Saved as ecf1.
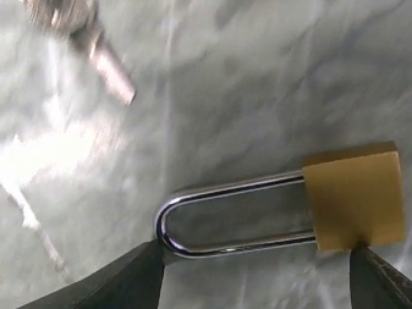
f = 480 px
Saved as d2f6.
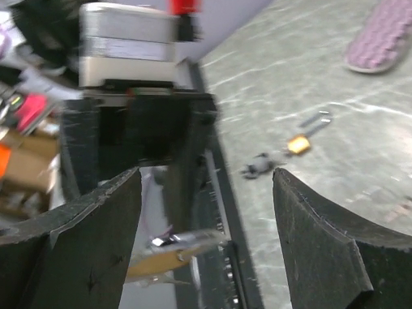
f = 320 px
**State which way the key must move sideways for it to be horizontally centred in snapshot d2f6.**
left

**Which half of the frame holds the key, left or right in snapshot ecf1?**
left

